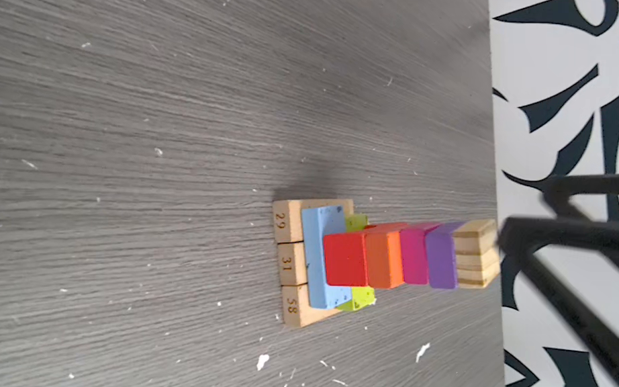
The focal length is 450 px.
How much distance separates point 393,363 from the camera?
0.40m

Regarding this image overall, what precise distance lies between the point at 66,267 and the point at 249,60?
0.526 ft

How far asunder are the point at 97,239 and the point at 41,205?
27 mm

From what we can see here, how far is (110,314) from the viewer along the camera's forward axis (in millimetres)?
194

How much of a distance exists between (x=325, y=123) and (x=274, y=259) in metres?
0.11

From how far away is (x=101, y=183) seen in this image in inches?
7.79

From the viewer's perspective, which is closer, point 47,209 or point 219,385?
point 47,209

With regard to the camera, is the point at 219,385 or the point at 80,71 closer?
the point at 80,71

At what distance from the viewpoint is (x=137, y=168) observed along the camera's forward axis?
213 millimetres

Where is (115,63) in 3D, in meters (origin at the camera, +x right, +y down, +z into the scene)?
(-0.091, -0.056, 0.210)

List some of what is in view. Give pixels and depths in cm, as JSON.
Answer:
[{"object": "tan cube", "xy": [477, 255], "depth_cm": 24.0}]

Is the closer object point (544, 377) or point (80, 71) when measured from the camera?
point (80, 71)

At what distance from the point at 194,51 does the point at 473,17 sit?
51.4cm

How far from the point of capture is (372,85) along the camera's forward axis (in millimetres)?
408

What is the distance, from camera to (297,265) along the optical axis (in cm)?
28.1

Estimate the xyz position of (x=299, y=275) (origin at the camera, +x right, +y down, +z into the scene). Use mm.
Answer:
(-7, 49, 282)

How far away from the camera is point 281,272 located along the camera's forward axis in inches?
11.25

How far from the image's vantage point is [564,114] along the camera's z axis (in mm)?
706
